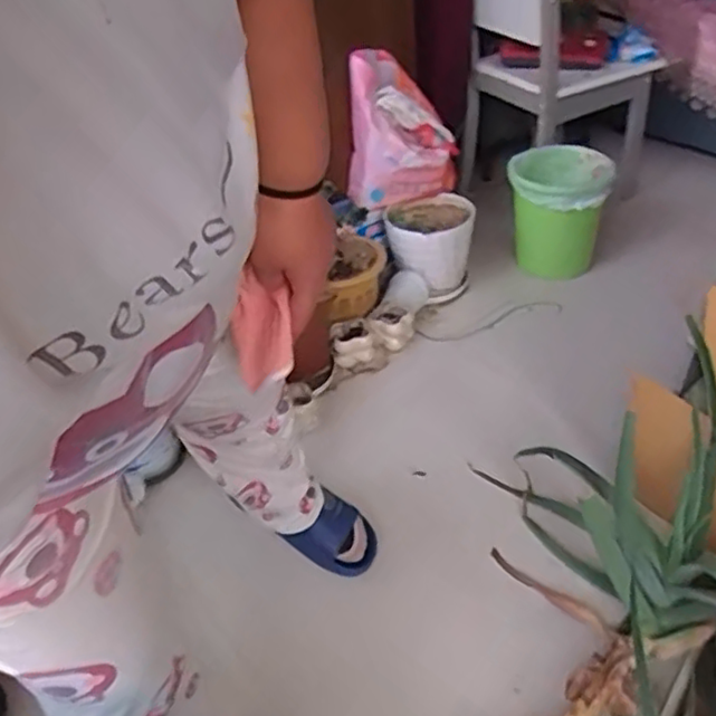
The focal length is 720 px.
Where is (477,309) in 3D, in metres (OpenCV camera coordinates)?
(0.308, -0.122, 1.841)

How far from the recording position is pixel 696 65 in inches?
88.25

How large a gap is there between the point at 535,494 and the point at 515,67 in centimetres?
129.5

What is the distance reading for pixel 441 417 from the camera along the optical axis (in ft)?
4.980

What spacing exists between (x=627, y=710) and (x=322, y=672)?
0.453 metres

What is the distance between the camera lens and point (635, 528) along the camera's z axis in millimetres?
1058

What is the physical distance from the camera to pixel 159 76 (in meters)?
0.262

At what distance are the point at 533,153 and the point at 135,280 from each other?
166.5 centimetres

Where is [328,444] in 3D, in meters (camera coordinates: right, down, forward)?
(-0.059, 0.180, 1.505)

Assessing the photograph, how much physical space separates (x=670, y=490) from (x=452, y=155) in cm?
104.4

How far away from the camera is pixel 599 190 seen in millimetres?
1746

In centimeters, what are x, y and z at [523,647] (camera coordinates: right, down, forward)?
(25.7, 44.8, 109.6)

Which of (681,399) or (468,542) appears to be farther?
(468,542)

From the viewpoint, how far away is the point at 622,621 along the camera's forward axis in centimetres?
108.4

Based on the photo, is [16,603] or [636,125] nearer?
[16,603]

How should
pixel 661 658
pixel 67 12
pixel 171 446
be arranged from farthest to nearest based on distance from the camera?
pixel 171 446 → pixel 661 658 → pixel 67 12

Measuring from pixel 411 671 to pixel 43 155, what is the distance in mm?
1040

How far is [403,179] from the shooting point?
6.066 feet

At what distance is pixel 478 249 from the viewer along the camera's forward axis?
6.872ft

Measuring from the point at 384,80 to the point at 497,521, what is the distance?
1.135m

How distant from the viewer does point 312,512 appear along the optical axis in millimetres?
1187

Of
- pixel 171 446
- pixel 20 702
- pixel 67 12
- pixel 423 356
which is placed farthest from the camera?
pixel 423 356

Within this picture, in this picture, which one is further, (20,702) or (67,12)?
(20,702)
